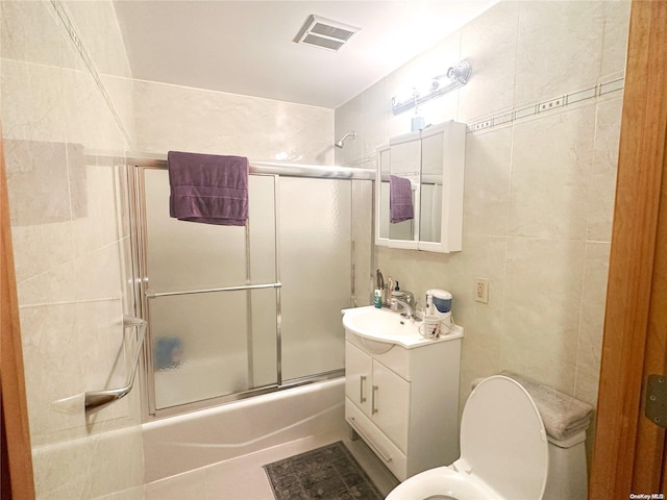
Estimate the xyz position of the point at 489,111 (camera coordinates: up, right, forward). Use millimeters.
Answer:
(658, 743, 1457)

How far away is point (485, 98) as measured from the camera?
147 cm

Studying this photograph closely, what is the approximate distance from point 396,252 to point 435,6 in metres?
1.36

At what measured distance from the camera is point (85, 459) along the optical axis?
714mm

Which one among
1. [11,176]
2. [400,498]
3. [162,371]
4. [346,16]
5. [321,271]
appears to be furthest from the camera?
[321,271]

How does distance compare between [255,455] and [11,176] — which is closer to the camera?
[11,176]

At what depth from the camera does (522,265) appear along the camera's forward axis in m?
1.34

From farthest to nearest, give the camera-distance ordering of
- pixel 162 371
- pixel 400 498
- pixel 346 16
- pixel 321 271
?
pixel 321 271 > pixel 162 371 > pixel 346 16 > pixel 400 498

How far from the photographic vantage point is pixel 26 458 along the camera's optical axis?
1.15 ft

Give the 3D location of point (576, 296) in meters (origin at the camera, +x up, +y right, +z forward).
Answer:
(-0.18, 0.93, 1.17)

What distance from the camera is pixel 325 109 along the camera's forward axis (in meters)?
2.85

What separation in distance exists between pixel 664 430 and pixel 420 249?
1.21 metres

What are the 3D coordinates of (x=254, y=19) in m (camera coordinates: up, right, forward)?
(1.18, -0.40, 1.57)

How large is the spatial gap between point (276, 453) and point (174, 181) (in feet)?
6.02

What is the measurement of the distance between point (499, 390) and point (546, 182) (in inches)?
33.4

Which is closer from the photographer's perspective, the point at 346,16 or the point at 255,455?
the point at 346,16

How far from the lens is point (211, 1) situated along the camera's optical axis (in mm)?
1428

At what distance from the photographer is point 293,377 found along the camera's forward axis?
231 cm

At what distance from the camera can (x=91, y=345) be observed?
781 mm

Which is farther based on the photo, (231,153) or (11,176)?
(231,153)

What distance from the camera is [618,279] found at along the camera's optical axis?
0.69 m

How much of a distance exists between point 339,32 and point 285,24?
0.29m

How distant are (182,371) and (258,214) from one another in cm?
117
